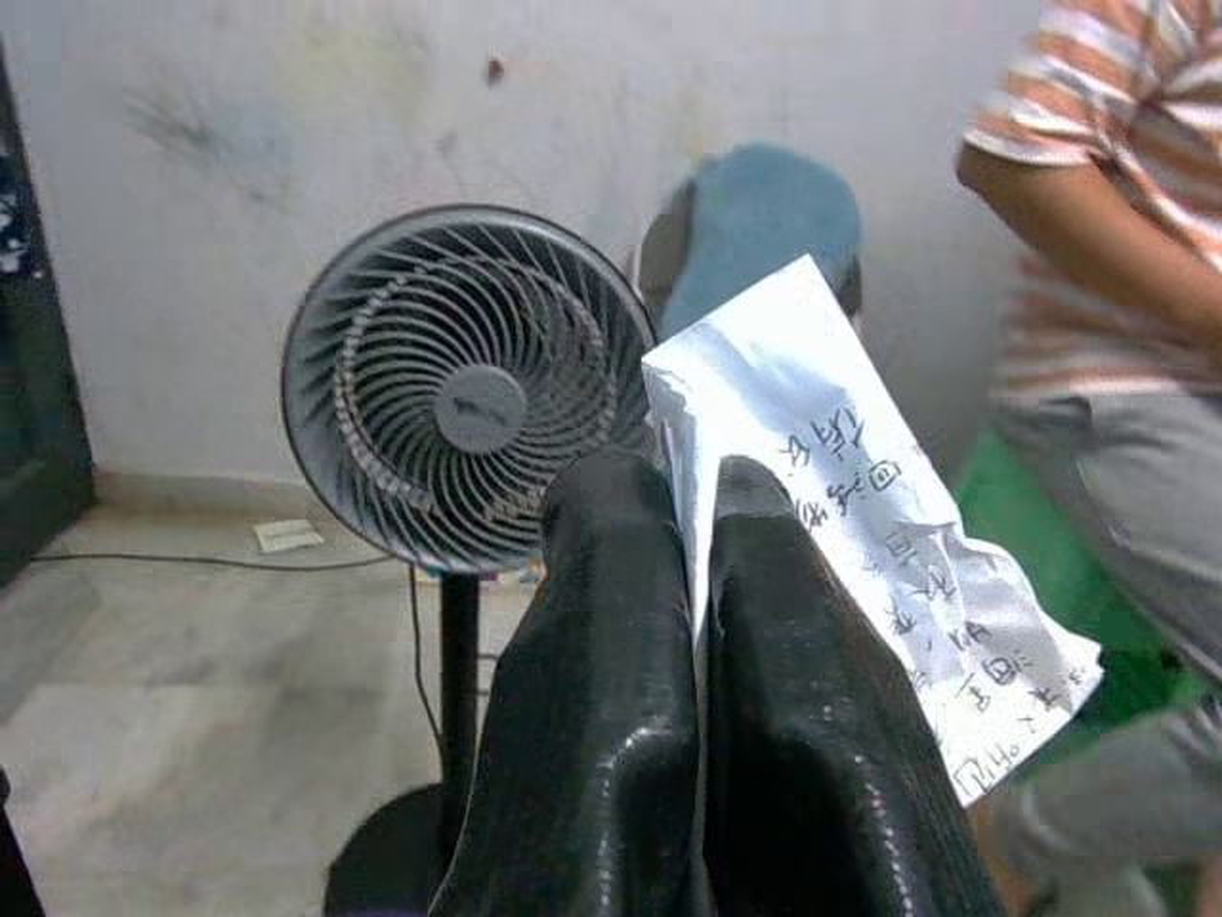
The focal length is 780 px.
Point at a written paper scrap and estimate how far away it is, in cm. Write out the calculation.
Pixel: (871, 547)
Opposite edges: (669, 336), (999, 781)
Apparent size = √((999 - 669)² + (781 - 336)²) = 554 px
Actual size ≈ 7.6 cm
Distance from the camera = focal length · actual size / apparent size = 780 · 7.6 / 554 = 10.7 cm
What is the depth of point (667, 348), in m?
0.10
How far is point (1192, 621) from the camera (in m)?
0.65
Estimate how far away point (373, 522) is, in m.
0.54
